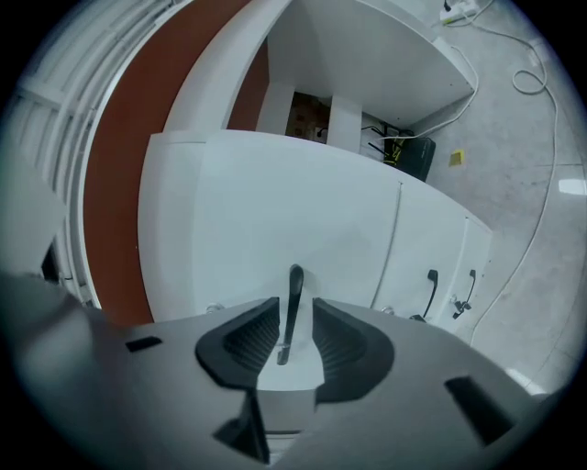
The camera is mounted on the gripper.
I'd like to know the distance between the spot at (x=331, y=125) and the spot at (x=282, y=109).
a: 606 millimeters
b: 226 millimeters
c: 370 millimeters
b
I'd like to know the distance between the spot at (x=348, y=142) and the spot at (x=310, y=118).
a: 1647 millimeters
b: 921 millimeters
c: 515 millimeters
d: 288 millimeters
d
I'd like to know the distance between the spot at (x=279, y=124) and the spot at (x=364, y=119).
a: 566 millimeters
b: 400 millimeters
b
What's the range from the camera to the spot at (x=356, y=136)?
a: 299 millimeters
b: 765 millimeters
c: 478 millimeters
c
Compute the depth of the spot at (x=310, y=118) in camera coordinates.
a: 599 millimeters
b: 1132 millimeters
a
1000 millimeters: is the spot at (x=279, y=124) farther than that from the camera?
a: Yes
b: No
b
Find the distance between the spot at (x=331, y=125) and the camera.
a: 471 millimeters
b: 986 millimeters
a
What depth does the camera see the spot at (x=348, y=142) at?
a: 802 millimeters
b: 483 millimeters
b
